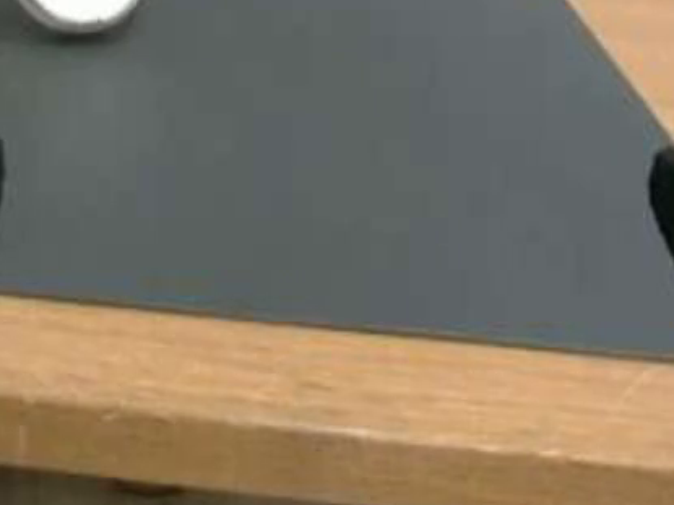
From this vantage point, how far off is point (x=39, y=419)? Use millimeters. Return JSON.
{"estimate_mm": 222}
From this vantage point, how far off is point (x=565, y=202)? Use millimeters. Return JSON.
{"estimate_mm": 333}
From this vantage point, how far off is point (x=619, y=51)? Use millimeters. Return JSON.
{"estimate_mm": 473}
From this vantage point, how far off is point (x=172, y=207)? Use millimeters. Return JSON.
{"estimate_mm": 300}
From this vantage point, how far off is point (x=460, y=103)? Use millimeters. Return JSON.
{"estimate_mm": 396}
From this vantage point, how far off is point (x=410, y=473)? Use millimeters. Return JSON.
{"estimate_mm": 230}
